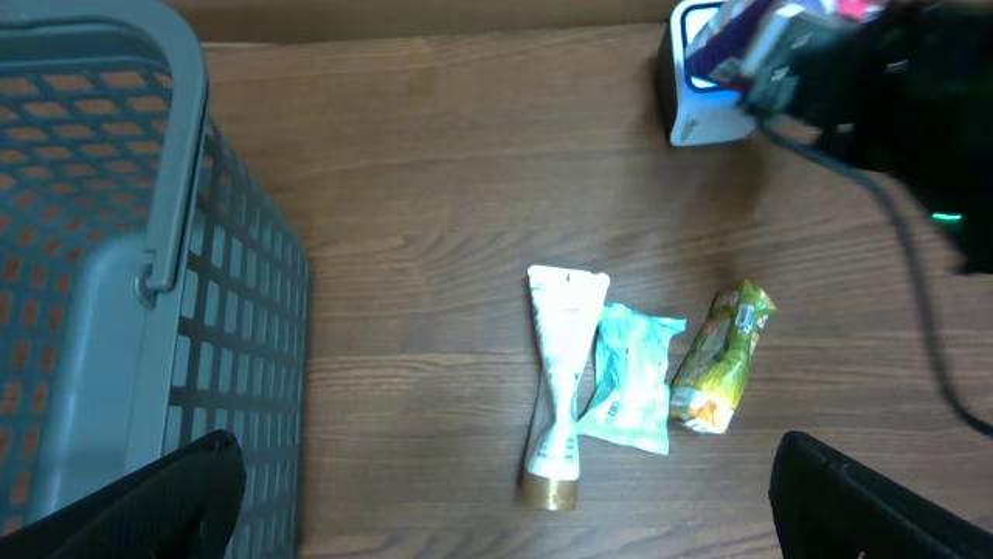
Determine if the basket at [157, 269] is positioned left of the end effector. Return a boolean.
true
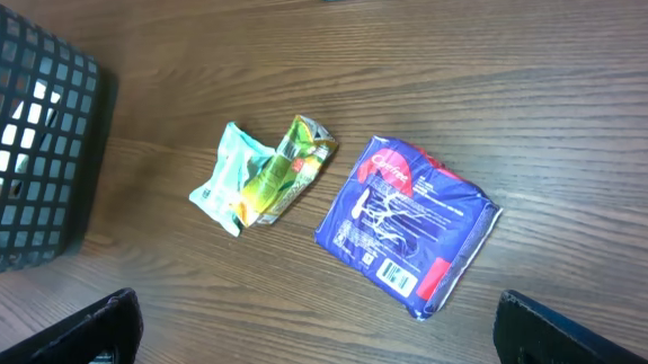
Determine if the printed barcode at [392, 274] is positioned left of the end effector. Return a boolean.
false
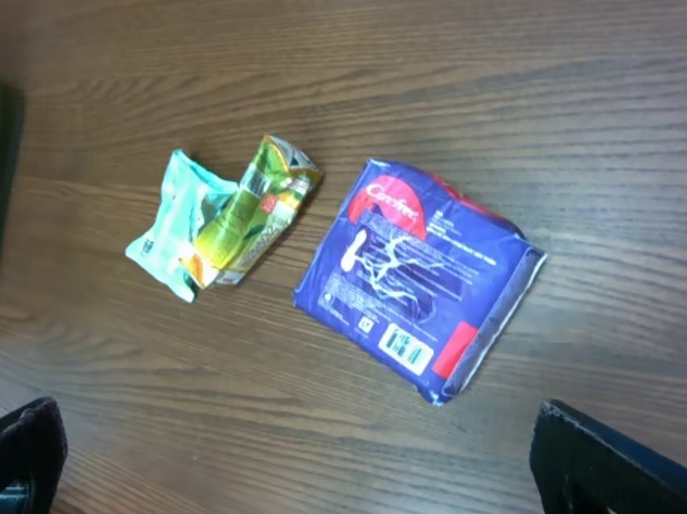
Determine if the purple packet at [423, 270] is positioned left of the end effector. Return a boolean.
false
